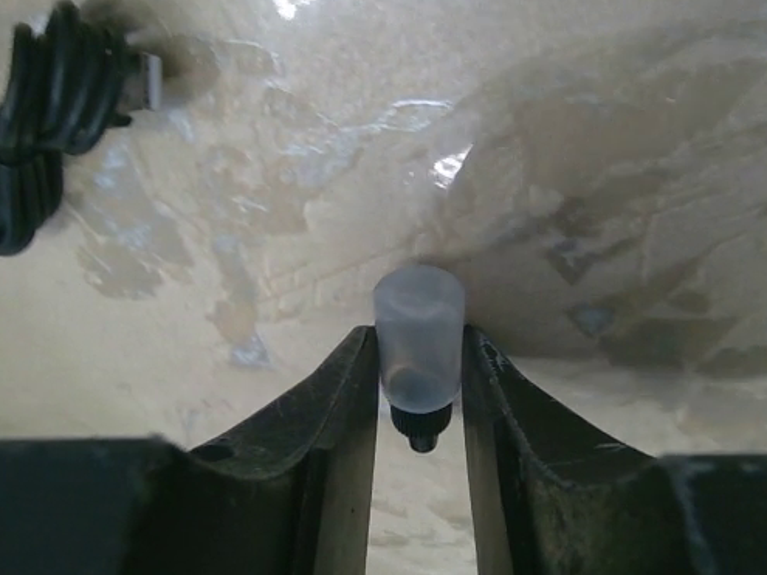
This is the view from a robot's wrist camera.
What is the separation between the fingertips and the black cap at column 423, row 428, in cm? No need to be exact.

2cm

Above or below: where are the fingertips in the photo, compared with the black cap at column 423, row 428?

above

